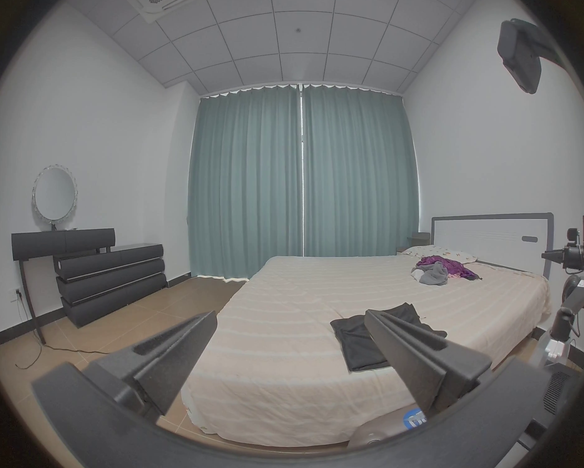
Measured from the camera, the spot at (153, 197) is 5.3 feet away.
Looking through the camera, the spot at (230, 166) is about 6.6 feet away.
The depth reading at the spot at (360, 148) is 6.3 feet.
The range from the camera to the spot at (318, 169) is 6.4 feet.
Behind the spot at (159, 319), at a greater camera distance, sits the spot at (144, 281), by 1.1 feet.
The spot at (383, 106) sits 6.1 feet from the camera.
